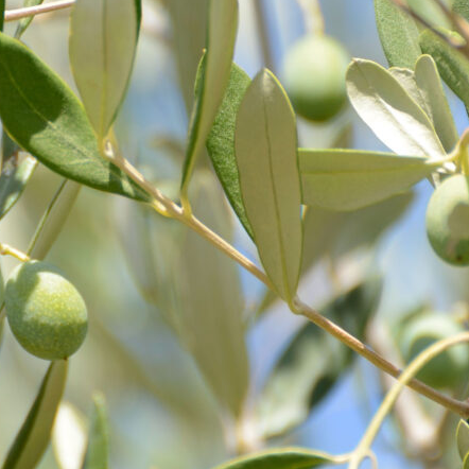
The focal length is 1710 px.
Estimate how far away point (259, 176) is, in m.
0.320
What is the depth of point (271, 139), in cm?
31.4
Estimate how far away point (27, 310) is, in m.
0.330
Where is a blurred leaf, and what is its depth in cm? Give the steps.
Location: (272, 179)
Edge pixels: (259, 73), (289, 302)
Span in pixels = sqrt((289 - 259)**2 + (302 - 73)**2) = 231 px
Actual span ~ 4.3 cm
Distance = focal length * actual span / span in pixels = 1710 * 4.3 / 231 = 31.8 cm
